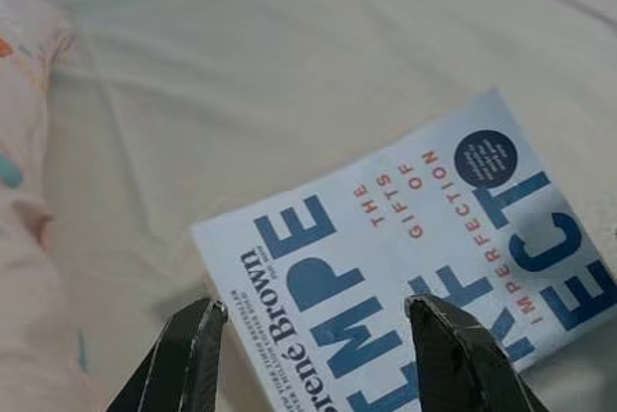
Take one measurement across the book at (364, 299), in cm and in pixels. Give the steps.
Real size: about 20.3 cm
Opposite edges: (248, 360), (562, 197)
Size in the image = sqrt((562 - 248)^2 + (360 - 197)^2) = 354 px
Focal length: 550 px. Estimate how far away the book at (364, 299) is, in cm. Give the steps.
Distance from the camera = focal length * real size / size in the image = 550 * 20.3 / 354 = 31.5 cm
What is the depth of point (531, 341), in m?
0.30
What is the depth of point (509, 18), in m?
0.53
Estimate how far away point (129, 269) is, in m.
0.36
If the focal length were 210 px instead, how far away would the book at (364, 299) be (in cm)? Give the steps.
Distance from the camera = focal length * real size / size in the image = 210 * 20.3 / 354 = 12.0 cm
